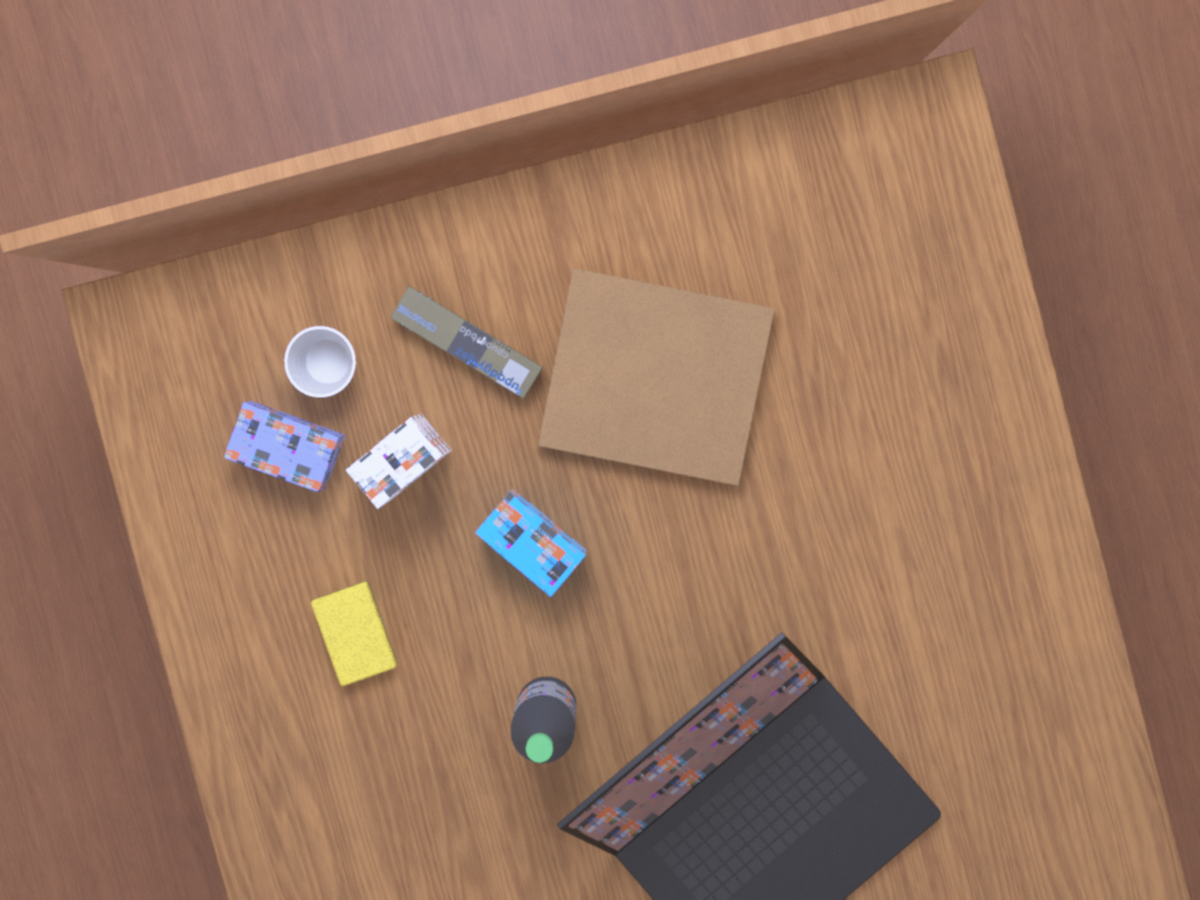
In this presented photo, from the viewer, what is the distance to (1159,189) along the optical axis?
3409 mm

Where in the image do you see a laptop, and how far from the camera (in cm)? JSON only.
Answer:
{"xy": [759, 794], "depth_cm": 274.1}

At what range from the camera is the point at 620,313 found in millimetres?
2696

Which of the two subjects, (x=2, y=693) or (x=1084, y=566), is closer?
(x=1084, y=566)

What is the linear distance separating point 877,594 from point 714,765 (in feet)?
0.977

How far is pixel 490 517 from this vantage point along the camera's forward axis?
2654mm

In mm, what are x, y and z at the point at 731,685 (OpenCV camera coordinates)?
(155, 277, 2550)

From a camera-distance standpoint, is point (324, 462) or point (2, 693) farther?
point (2, 693)

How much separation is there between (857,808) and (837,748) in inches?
3.17

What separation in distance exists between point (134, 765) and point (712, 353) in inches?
51.87

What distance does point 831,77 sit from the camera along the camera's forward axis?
3044mm

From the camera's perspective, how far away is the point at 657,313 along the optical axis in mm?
2695

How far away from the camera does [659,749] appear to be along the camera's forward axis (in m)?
2.558

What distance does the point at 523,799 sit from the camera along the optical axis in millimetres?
2754

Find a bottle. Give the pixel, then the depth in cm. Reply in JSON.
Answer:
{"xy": [544, 720], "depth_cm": 252.2}

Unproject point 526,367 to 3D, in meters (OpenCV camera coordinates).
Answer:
(-0.091, -0.102, 2.692)

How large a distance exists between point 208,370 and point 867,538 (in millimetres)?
857

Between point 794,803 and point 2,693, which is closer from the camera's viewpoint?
point 794,803

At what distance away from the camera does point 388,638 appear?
274.2 centimetres
